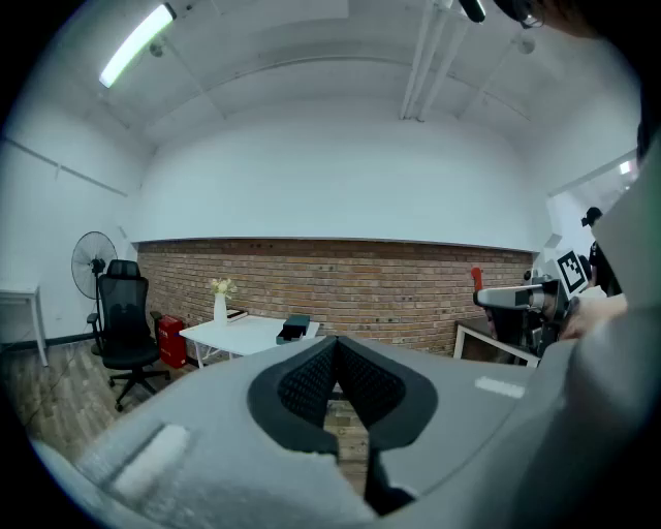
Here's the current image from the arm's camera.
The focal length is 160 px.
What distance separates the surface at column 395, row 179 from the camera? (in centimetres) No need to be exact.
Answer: 116 centimetres
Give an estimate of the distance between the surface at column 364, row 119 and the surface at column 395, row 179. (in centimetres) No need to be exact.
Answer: 77 centimetres
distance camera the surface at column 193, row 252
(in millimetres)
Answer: 1368 millimetres
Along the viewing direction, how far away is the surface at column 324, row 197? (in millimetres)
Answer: 1177 millimetres
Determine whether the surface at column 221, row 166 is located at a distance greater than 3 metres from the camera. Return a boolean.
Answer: false
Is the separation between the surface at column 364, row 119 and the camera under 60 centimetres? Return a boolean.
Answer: false
